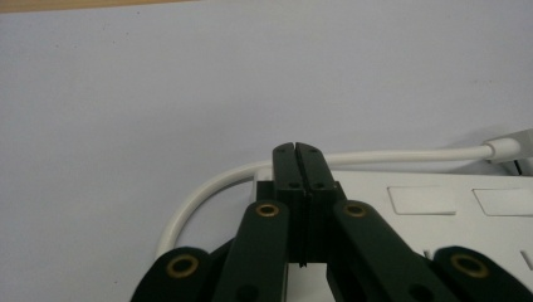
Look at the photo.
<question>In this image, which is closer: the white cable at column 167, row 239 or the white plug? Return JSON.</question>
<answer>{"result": "white cable"}</answer>
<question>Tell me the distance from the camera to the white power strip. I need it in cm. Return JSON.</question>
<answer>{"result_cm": 12.6}</answer>
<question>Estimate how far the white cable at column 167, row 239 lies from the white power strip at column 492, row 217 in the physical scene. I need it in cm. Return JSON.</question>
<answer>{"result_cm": 15.1}</answer>
